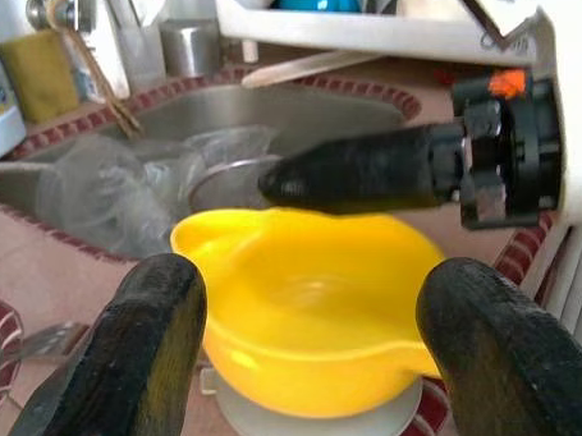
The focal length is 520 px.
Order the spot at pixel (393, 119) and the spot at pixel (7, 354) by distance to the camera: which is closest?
spot at pixel (7, 354)
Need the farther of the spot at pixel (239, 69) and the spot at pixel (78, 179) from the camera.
spot at pixel (239, 69)
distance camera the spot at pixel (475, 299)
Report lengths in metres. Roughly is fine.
0.09
